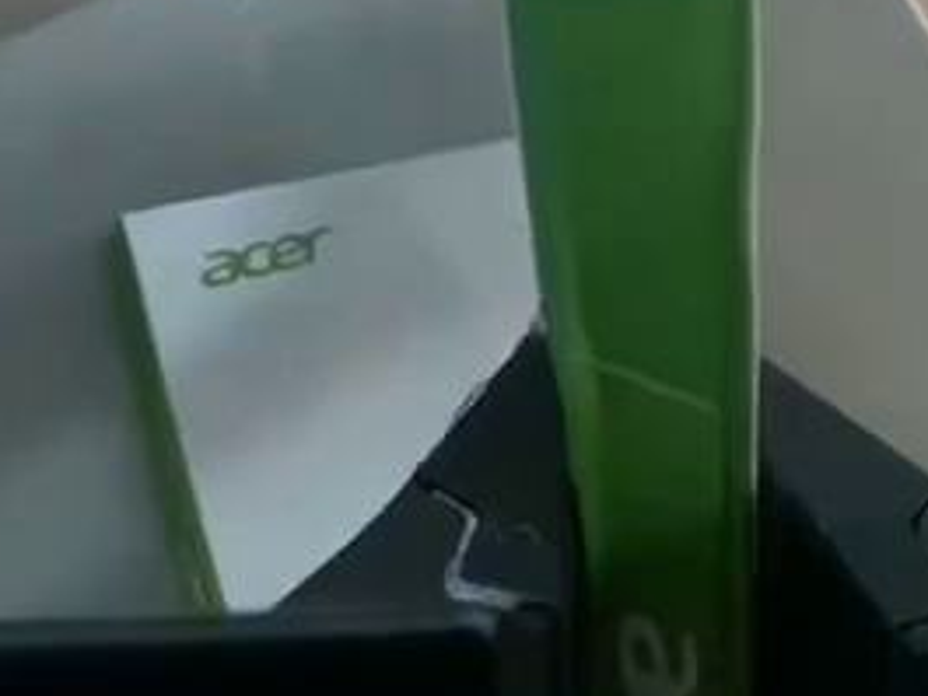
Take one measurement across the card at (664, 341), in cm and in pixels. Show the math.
True span ≈ 1.3 cm
Opposite edges: (547, 343), (754, 341)
Apparent span = √((754 − 547)² + (343 − 341)²) = 207 px
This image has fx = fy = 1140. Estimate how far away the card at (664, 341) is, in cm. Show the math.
Depth = focal length × true span / apparent span = 1140 × 1.3 / 207 = 7.2 cm
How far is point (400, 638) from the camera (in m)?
0.035
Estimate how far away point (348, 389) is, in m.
0.184
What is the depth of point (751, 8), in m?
0.066
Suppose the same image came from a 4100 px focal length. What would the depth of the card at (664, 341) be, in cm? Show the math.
Depth = focal length × true span / apparent span = 4100 × 1.3 / 207 = 25.7 cm
